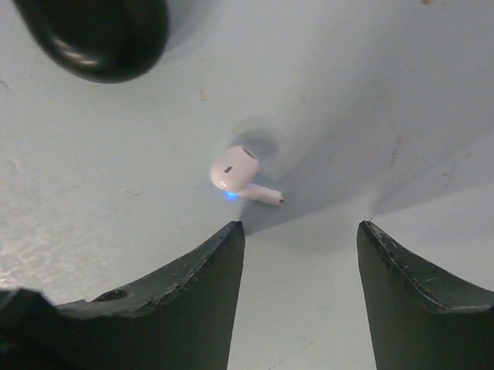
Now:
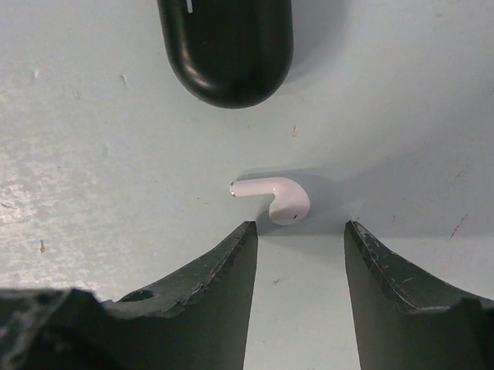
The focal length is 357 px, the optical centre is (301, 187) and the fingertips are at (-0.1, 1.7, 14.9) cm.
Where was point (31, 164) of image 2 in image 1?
out of view
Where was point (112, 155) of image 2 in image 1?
[21, 170]
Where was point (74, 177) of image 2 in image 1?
out of view
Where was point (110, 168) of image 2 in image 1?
[24, 185]
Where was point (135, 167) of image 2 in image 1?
[50, 177]
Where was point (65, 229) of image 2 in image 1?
out of view
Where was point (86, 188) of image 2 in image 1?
[6, 213]
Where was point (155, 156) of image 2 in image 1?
[68, 159]
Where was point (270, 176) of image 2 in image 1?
[194, 149]
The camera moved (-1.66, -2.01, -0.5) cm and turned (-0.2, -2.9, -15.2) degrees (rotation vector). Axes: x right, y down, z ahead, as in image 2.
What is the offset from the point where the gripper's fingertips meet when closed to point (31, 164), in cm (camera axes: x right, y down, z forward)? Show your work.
In image 1: out of view, so can't triangulate
Estimated depth ≈ 14.3 cm
Right of the camera ≈ -11.0 cm
Down from the camera ≈ -0.9 cm
From the fingertips = (right, down, depth) - fingertips = (-11.0, -0.9, 14.3) - (-0.1, 1.7, 14.9) = (-10.9, -2.6, -0.6) cm
If I closed now, would that point be between the fingertips? no
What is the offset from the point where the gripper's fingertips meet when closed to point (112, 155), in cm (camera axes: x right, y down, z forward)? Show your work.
In image 1: (21, 170)
Lens distortion: small
Corrected for the turn = (21, 170) rotated by (0.2, 2.9, 15.2) degrees = (62, 102)
Disparity in y = 102 - 155 = -53 px
Pixels from centre = 102 - 187 = -85 px
Depth = (focal length × move down - pixels from centre × move ahead) / disparity = (357 × (-2.01) - (-85) × (-0.5)) / (-53) = (-717.57 - 42.5) / (-53) = -760.07 / (-53) = 14.3 cm
Right of the camera = (x - centre x) × depth / focal length = (112 - 301) × 14.3 / 357 = -7.6 cm
Down from the camera = (y - centre y) × depth / focal length = (155 - 187) × 14.3 / 357 = -1.3 cm
From the fingertips = (right, down, depth) - fingertips = (-7.6, -1.3, 14.3) - (-0.1, 1.7, 14.9) = (-7.5, -3.0, -0.6) cm
If I closed now, would that point be between the fingertips? no
